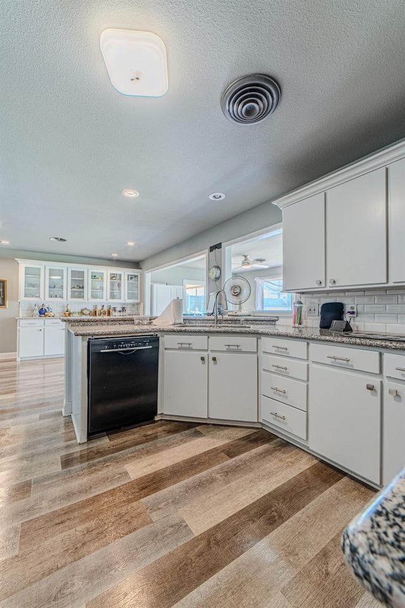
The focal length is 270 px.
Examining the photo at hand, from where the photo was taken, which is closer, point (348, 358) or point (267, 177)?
point (348, 358)

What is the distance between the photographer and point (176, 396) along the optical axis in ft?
8.34

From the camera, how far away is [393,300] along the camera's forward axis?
85.0 inches

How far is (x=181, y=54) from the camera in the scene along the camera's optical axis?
1.41 meters

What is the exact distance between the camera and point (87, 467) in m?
1.83

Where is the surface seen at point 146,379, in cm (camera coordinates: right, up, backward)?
(-51, -69, -247)

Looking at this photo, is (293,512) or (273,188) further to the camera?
(273,188)

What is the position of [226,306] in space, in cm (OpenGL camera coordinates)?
(34, -4, -382)

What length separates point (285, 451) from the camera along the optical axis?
2035mm

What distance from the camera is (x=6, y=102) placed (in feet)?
5.69

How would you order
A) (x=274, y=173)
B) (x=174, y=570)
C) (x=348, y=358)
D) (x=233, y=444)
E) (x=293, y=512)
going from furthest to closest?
(x=274, y=173) > (x=233, y=444) > (x=348, y=358) > (x=293, y=512) > (x=174, y=570)

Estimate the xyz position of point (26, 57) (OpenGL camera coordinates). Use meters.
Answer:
(-0.94, 1.31, -1.44)

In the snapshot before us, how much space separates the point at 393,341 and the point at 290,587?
1.34 meters

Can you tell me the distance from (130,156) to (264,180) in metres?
1.32

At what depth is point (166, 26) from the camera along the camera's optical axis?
4.19 feet

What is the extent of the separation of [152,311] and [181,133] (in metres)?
5.22

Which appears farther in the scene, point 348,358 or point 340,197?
point 340,197

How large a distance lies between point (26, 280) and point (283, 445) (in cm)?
609

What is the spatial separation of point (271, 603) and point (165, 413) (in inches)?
65.7

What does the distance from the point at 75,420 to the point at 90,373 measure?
54cm

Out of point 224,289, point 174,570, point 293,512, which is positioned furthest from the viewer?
point 224,289

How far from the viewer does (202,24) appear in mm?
1273

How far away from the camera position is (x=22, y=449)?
2.06 m
